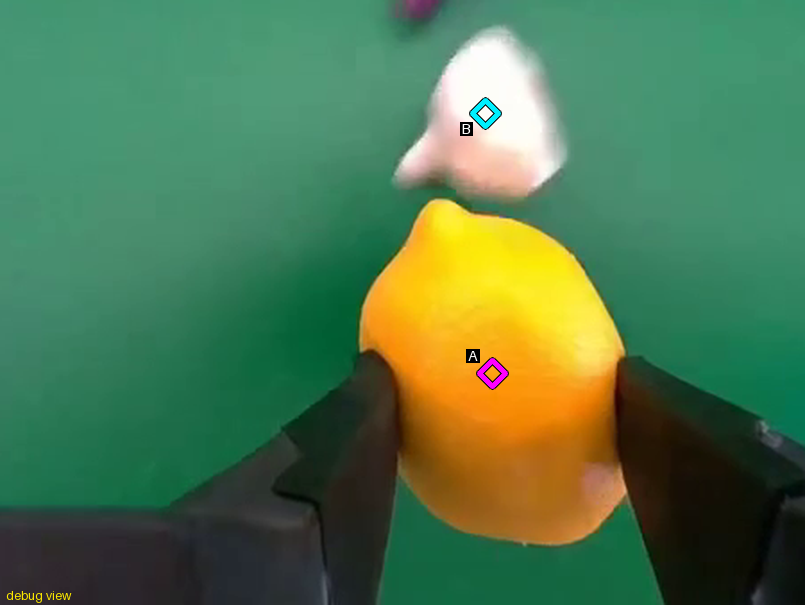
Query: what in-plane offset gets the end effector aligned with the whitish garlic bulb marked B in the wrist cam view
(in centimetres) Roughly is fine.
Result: To point right at the whitish garlic bulb marked B, I need to shift 0 cm to the left and 5 cm up.
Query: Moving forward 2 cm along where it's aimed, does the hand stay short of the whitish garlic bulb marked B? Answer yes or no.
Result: yes
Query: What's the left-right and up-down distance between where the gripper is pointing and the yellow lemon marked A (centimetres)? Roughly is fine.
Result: For a straight-on approach to the yellow lemon marked A, shift the end effector 0 cm to the left and 1 cm up.
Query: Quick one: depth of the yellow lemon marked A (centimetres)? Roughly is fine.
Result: The depth of the yellow lemon marked A is 9 cm.
